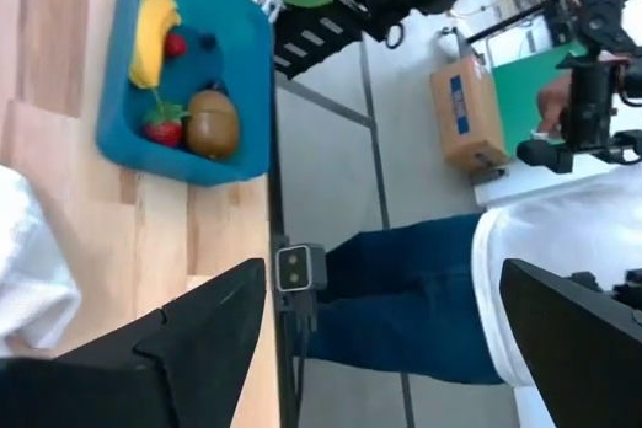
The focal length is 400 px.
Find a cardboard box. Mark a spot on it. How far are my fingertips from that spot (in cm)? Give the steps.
Where the fingertips would meet: pixel (392, 280), depth ≈ 11.0 cm
Cardboard box: pixel (466, 108), depth ≈ 301.8 cm
Ahead = object depth - fingertip depth = 301.8 - 11.0 = 290.8 cm
Right of the fingertips ≈ 83.3 cm
Down from the fingertips ≈ -78.9 cm
Total distance = sqrt(ahead^2 + right^2 + down^2) = sqrt(290.8^2 + 83.3^2 + (-78.9)^2) = 312.6 cm
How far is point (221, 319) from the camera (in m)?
0.077
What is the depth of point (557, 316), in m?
0.083
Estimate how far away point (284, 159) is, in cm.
173.1
